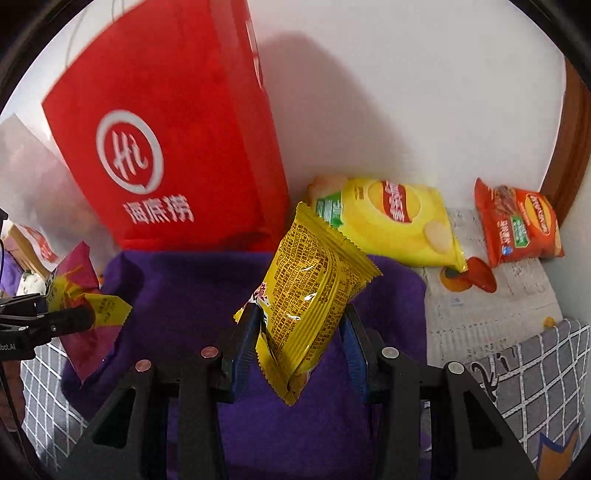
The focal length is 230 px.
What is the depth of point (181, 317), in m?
0.203
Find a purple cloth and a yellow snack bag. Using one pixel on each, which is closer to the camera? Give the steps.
Purple cloth: at (183, 297), depth ≈ 21.9 cm
Yellow snack bag: at (317, 270), depth ≈ 9.1 cm
Depths: 9.1 < 21.9
Closer: yellow snack bag
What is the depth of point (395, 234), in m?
0.204
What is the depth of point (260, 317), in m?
0.102
